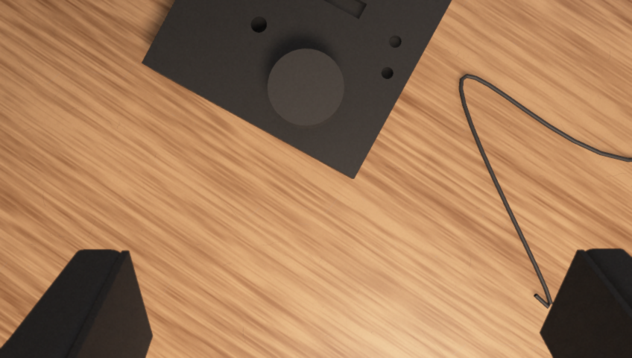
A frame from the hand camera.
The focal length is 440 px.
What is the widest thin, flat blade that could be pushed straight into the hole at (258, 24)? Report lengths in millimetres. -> Around 12 mm
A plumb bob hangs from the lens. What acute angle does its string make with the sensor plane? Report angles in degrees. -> Around 88°
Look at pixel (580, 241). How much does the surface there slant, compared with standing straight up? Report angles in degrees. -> Around 90°
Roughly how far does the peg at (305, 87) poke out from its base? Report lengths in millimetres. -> Around 19 mm
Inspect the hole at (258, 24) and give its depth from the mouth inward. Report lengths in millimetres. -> Around 22 mm
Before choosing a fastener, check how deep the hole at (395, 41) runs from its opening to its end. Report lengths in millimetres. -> Around 5 mm
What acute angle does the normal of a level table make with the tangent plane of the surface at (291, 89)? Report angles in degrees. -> Around 90°
